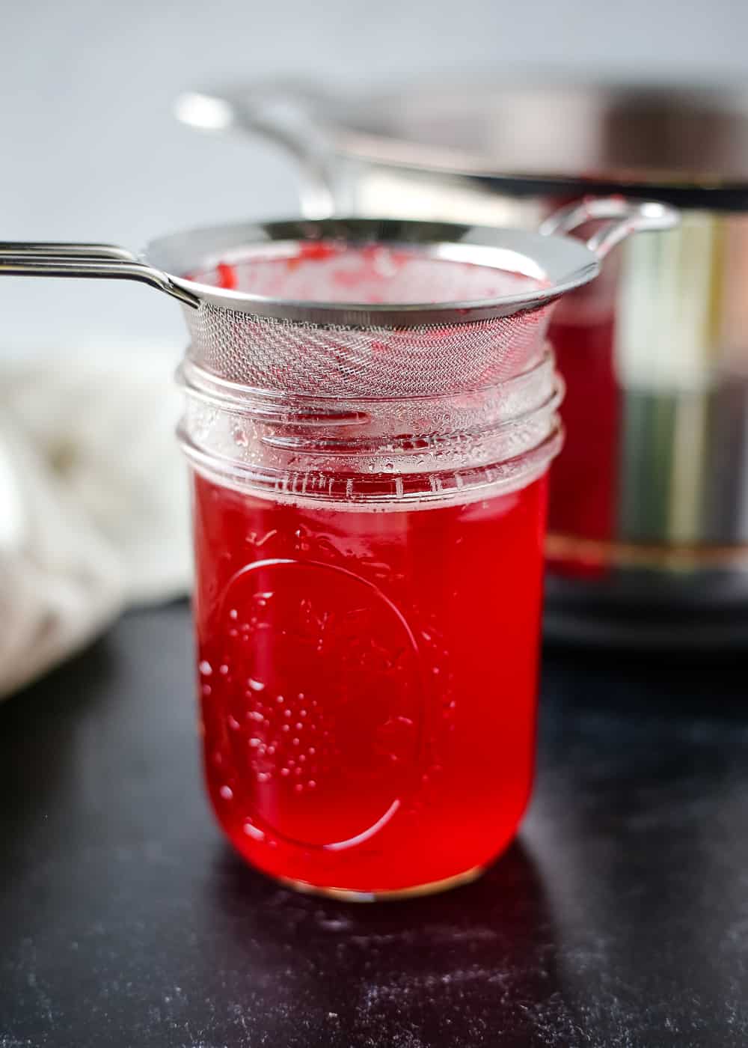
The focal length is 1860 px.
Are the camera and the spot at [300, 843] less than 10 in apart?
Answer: no
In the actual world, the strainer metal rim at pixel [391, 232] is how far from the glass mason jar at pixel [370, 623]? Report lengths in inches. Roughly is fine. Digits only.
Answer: 4
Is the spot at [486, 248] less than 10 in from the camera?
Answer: no
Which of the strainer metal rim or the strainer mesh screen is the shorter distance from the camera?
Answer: strainer mesh screen
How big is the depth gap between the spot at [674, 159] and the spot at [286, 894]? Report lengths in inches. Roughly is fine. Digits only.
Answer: 6
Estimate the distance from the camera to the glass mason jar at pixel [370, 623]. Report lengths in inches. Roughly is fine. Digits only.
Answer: 17
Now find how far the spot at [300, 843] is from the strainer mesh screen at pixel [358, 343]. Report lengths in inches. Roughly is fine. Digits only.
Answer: 5
